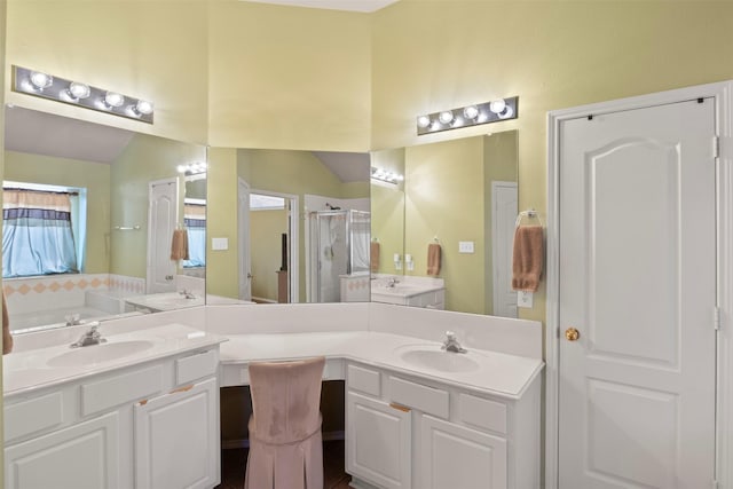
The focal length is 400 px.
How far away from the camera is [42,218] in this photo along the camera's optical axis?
2010 millimetres

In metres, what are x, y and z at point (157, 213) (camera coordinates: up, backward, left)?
(0.19, -2.41, 1.26)

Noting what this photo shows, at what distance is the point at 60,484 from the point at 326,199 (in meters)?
1.93

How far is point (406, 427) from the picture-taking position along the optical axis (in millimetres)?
1944

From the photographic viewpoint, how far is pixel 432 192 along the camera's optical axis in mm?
2432

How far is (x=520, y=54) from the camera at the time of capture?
2.13 meters

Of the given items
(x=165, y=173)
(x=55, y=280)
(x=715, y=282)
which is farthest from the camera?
(x=165, y=173)

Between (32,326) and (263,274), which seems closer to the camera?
(32,326)

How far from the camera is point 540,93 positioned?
6.81 feet

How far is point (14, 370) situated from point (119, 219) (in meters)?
0.91

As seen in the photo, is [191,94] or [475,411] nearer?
[475,411]

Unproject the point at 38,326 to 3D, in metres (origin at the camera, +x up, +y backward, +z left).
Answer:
(-0.40, -1.96, 1.61)

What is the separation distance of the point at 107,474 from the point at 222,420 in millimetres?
977

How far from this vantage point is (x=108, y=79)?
2211 millimetres

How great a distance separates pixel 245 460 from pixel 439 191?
2.08 meters

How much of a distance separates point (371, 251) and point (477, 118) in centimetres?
104

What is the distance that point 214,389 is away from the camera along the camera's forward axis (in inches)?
83.7

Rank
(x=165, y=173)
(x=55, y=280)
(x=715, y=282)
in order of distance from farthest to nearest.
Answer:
(x=165, y=173)
(x=55, y=280)
(x=715, y=282)

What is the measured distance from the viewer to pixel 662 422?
5.82 feet

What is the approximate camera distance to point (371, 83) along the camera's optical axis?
270cm

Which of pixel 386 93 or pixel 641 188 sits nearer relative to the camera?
pixel 641 188

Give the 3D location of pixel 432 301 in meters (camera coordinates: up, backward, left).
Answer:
(-0.35, -2.43, -0.40)

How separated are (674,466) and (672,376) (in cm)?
39
